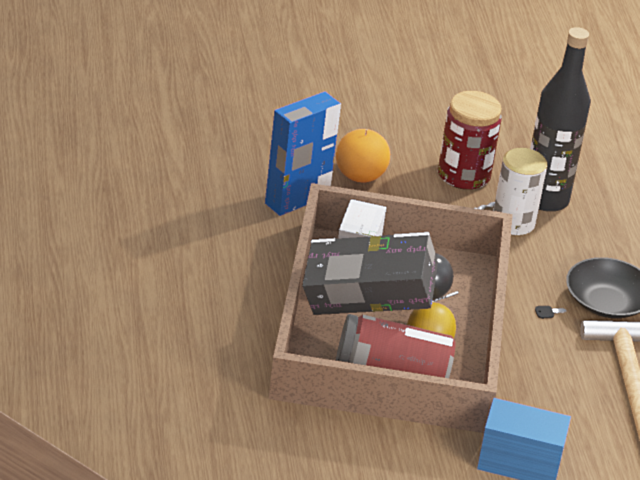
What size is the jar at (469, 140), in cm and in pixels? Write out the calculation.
Actual span ≈ 15.2 cm
Edges: (462, 188), (478, 91)
Apparent span = √((478 − 462)² + (188 − 91)²) = 98 px
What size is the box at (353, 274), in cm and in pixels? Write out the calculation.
Actual span ≈ 18.3 cm
Edges: (304, 277), (436, 270)
Apparent span = √((436 − 304)² + (277 − 270)²) = 132 px
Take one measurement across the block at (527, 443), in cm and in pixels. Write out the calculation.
Actual span ≈ 10.3 cm
Edges: (484, 433), (562, 452)
Apparent span = √((562 − 484)² + (452 − 433)²) = 80 px
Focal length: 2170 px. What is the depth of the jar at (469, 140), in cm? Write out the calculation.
Distance from the camera = focal length × actual span / apparent span = 2170 × 15.2 / 98 = 336.6 cm
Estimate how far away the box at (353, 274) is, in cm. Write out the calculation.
Distance from the camera = focal length × actual span / apparent span = 2170 × 18.3 / 132 = 300.8 cm
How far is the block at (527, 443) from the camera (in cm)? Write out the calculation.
Distance from the camera = focal length × actual span / apparent span = 2170 × 10.3 / 80 = 279.4 cm
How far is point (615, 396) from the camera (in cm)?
300.7
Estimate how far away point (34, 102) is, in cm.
342.7
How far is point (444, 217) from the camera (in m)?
3.19
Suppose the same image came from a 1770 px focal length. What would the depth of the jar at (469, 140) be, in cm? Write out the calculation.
Distance from the camera = focal length × actual span / apparent span = 1770 × 15.2 / 98 = 274.5 cm
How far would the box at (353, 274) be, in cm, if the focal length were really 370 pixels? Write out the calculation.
Distance from the camera = focal length × actual span / apparent span = 370 × 18.3 / 132 = 51.3 cm
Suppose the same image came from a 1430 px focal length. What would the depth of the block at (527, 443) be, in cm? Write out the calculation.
Distance from the camera = focal length × actual span / apparent span = 1430 × 10.3 / 80 = 184.1 cm
